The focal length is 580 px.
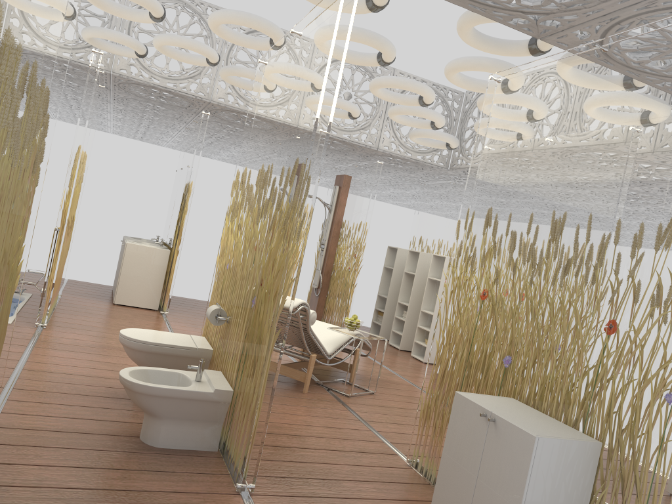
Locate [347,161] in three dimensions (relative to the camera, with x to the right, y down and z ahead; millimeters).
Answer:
(203, -1594, 10281)

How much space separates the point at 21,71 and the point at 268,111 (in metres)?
2.23

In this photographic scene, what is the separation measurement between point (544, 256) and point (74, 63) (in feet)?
20.6

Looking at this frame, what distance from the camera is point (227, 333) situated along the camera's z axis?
374cm

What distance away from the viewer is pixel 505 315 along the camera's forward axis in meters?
3.20

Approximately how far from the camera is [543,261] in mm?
3007

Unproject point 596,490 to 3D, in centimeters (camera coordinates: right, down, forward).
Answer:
(110, 101, 245)

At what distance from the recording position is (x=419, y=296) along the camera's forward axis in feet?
27.9

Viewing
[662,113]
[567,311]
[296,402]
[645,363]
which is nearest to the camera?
[645,363]

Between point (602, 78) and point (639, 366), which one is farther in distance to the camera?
point (602, 78)

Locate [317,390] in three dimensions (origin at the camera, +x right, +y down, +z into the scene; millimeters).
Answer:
(-168, 1243, 5235)

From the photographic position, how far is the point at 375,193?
8291mm

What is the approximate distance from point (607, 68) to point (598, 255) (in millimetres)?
940

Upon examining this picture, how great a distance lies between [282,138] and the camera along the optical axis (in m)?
3.40

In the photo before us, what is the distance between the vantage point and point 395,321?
880 centimetres

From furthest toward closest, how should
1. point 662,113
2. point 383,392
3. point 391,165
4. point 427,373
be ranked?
point 391,165 → point 383,392 → point 427,373 → point 662,113

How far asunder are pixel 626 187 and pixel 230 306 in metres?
2.41

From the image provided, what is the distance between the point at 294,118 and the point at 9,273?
5.34ft

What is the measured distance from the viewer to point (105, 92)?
8.53 m

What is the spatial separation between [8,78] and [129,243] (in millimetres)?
5956

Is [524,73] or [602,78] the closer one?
[602,78]

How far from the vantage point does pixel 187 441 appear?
130 inches

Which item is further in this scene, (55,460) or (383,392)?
(383,392)
